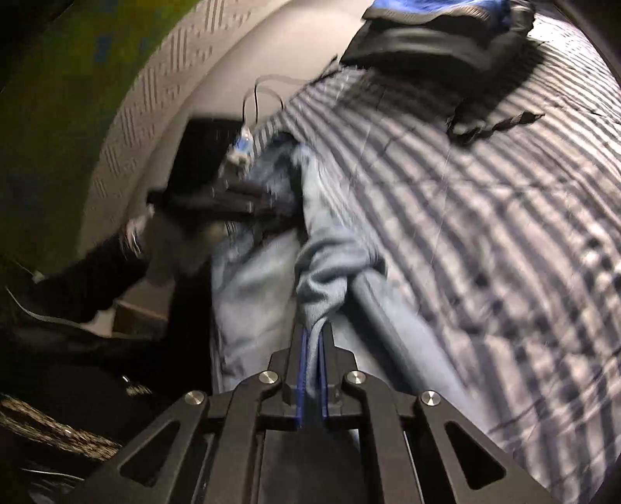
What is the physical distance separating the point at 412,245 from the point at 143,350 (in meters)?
0.43

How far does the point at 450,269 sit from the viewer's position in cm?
13.9

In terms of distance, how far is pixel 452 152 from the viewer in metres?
0.16

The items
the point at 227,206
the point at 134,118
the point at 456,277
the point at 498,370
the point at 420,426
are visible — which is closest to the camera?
the point at 420,426

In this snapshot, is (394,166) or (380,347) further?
(394,166)

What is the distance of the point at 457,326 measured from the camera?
0.12 metres

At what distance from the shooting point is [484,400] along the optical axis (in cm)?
9.4

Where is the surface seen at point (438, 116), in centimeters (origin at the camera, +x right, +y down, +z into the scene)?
(13.0, -15.7, 18.3)

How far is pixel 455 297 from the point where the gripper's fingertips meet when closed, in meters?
0.09

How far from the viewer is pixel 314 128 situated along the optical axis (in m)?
0.34

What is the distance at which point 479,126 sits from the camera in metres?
0.15

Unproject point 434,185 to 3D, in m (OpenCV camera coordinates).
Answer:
(0.099, -0.068, 0.167)

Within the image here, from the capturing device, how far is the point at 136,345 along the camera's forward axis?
325 mm

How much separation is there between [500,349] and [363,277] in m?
0.10

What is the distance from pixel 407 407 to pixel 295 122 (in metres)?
0.49

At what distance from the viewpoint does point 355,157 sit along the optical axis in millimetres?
244

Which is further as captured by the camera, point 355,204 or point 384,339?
point 355,204

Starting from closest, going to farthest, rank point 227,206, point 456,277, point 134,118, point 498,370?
1. point 498,370
2. point 456,277
3. point 227,206
4. point 134,118

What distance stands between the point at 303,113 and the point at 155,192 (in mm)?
349

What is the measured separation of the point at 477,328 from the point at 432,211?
0.09 meters

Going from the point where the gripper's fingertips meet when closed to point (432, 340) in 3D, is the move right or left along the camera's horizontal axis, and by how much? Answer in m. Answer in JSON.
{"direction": "right", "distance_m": 0.065}

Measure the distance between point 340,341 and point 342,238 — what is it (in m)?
0.06

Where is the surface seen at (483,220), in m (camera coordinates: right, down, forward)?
(0.118, -0.034, 0.131)

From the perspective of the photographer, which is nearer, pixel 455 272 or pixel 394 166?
pixel 455 272

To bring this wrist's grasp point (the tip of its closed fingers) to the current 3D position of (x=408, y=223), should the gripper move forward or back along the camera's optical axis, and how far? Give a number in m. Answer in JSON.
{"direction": "forward", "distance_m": 0.044}

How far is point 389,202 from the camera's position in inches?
7.58

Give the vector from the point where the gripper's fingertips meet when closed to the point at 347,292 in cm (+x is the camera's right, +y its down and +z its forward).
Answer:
(2.0, -2.2, 1.5)
